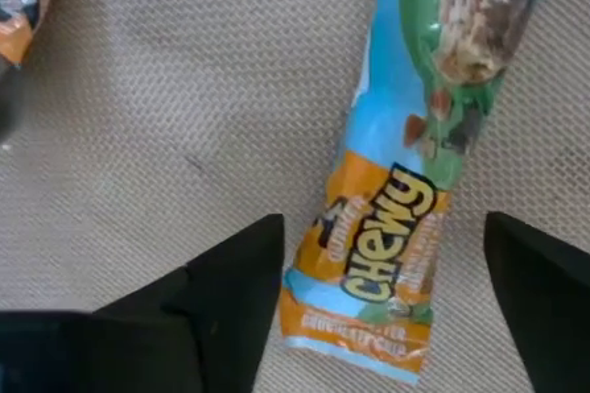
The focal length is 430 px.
Operator: How far should the hand move laterally to line up with the orange-green granola bar at (432, 169)? Spell it out.
Robot: Eight millimetres to the right
Operator: camera view, up or down, to get the fingers pointed at the orange-green granola bar at (432, 169)
Robot: Up
